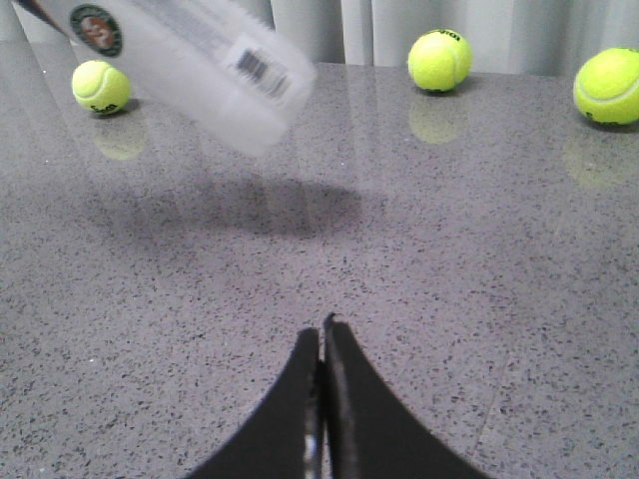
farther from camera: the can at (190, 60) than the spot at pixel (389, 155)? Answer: no
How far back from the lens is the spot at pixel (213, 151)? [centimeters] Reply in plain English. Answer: The camera is separated from the spot at pixel (213, 151) by 50.8 cm.
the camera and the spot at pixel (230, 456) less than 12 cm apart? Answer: yes
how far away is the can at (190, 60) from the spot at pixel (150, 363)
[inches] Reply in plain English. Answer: The estimated distance from the can at (190, 60) to the spot at pixel (150, 363) is 7.0 in.
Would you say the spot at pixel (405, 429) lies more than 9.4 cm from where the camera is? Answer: no
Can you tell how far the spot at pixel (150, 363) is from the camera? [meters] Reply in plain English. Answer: The camera is separated from the spot at pixel (150, 363) by 0.284 m.
